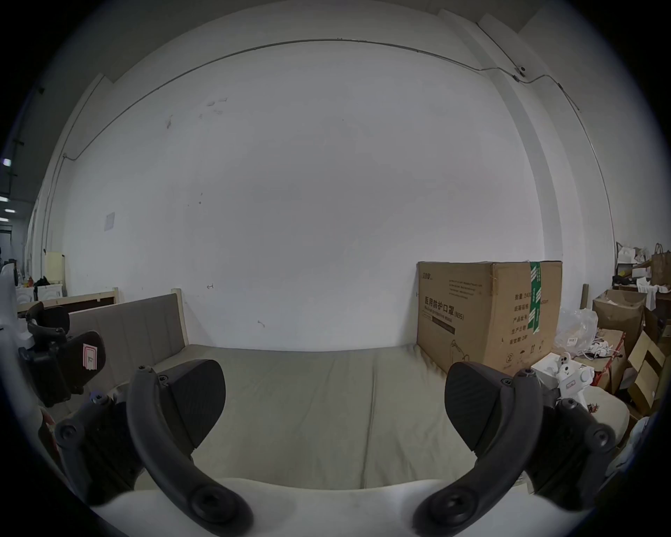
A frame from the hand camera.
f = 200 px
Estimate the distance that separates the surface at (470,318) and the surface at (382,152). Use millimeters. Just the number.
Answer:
1023
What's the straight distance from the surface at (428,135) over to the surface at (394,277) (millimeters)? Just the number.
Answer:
992
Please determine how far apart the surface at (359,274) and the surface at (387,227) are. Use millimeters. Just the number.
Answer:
310
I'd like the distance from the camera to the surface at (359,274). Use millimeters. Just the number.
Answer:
1082
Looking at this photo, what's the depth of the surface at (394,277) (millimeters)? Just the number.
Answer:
1086
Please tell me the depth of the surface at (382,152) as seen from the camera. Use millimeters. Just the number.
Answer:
1058
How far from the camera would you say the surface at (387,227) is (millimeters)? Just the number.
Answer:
1075
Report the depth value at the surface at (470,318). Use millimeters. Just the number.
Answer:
601
